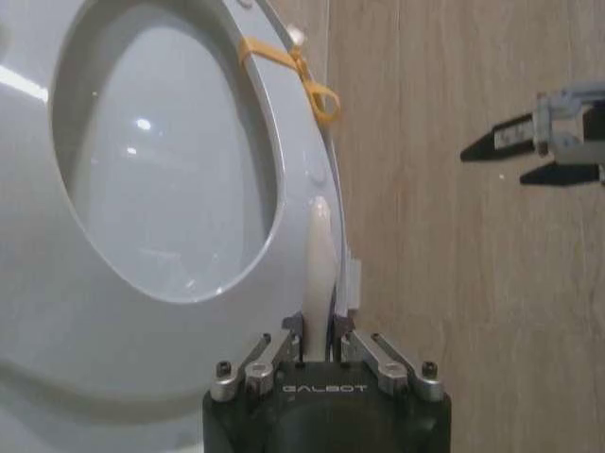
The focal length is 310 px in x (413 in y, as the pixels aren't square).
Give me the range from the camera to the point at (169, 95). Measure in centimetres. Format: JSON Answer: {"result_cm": 36.3}
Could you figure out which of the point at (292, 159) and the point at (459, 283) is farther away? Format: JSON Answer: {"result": "point at (459, 283)"}
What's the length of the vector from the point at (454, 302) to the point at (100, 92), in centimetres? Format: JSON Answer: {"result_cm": 56.4}
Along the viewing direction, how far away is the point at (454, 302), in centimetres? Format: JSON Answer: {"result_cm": 54.2}
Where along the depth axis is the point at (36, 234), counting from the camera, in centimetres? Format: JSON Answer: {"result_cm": 21.4}
